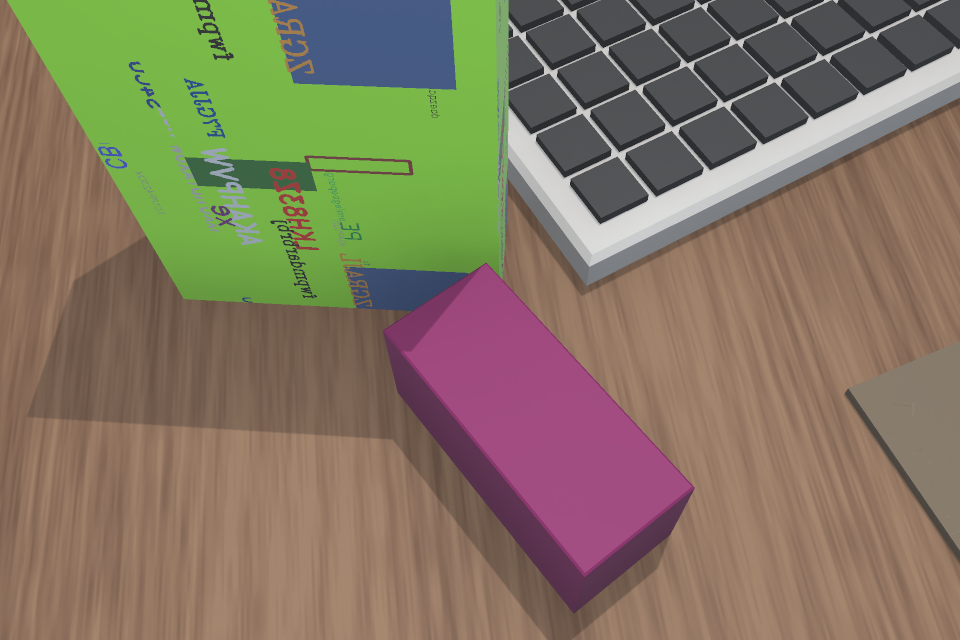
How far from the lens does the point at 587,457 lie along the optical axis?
0.664 feet

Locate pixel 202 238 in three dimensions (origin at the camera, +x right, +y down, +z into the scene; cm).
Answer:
(-7.1, -2.1, 23.8)

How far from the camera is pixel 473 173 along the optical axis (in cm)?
20.6

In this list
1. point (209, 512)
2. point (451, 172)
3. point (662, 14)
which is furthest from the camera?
point (662, 14)

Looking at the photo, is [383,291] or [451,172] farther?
[383,291]

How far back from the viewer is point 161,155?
8.23 inches

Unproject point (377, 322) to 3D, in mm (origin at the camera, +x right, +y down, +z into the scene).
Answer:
(-29, 1, 262)

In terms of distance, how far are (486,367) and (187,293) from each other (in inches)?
3.94

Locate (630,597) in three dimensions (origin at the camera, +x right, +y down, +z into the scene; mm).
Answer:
(36, 67, 222)

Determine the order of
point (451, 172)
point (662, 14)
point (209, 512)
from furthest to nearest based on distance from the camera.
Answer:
point (662, 14) → point (209, 512) → point (451, 172)

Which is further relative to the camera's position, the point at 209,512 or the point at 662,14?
the point at 662,14

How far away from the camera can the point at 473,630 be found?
22.0cm

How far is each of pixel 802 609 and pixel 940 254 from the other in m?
0.12

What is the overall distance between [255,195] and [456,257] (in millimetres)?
52

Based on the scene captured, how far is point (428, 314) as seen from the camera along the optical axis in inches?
8.71

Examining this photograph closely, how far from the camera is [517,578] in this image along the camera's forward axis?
22.5 centimetres

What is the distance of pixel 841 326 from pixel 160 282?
0.641 feet

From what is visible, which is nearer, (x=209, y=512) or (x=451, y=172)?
(x=451, y=172)

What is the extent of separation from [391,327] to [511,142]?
0.08 metres

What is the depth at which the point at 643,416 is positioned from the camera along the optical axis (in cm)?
24.6

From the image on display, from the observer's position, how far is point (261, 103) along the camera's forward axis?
191 mm

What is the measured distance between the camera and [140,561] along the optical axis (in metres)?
0.23

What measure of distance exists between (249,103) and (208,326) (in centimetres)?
9.0
